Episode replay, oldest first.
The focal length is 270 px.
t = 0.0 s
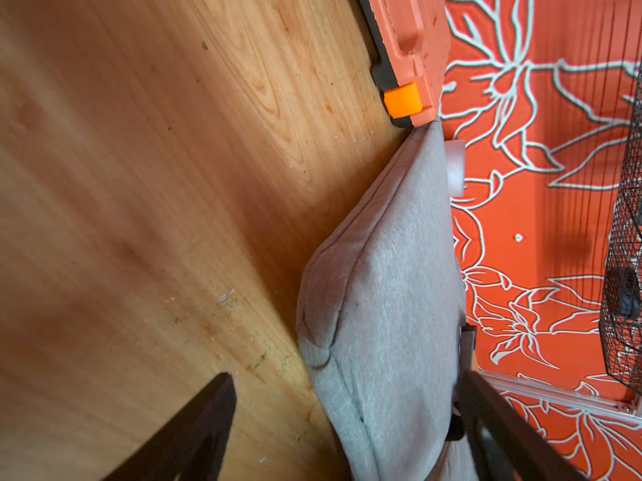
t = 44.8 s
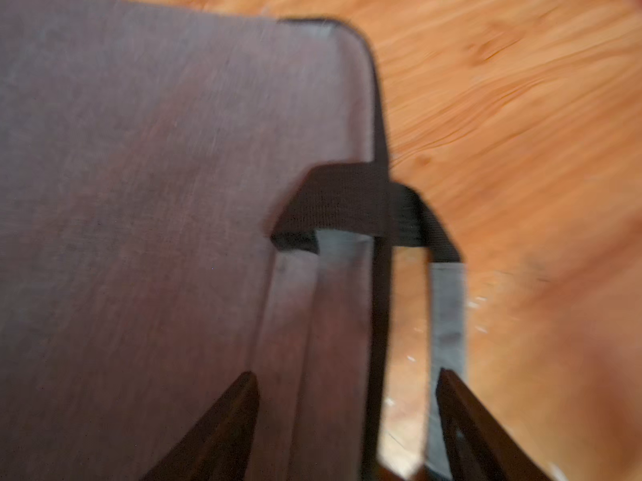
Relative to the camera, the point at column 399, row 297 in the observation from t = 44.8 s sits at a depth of 158 millimetres.
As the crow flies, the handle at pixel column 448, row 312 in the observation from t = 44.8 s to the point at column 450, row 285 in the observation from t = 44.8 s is 15 millimetres.
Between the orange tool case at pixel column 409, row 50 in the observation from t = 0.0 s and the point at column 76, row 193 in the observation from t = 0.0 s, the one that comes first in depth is the point at column 76, row 193 in the observation from t = 0.0 s.
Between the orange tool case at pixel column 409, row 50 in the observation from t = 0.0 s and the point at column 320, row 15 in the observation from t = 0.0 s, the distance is 101 millimetres.
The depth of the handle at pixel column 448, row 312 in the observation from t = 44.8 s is 155 millimetres.
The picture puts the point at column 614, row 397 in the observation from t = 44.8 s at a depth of 145 millimetres.
